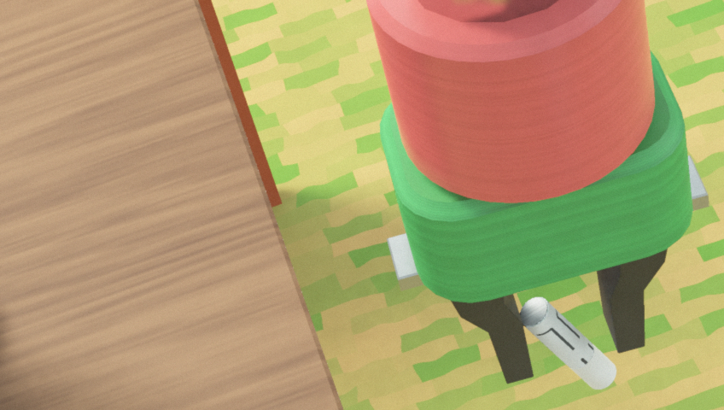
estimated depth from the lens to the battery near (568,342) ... 57.4 centimeters
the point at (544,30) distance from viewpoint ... 44.7 centimeters
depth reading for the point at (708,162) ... 176.2 centimeters
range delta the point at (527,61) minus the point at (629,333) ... -12.2 centimeters
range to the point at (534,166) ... 47.4 centimeters
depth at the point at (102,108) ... 89.7 centimeters
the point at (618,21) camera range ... 45.6 centimeters
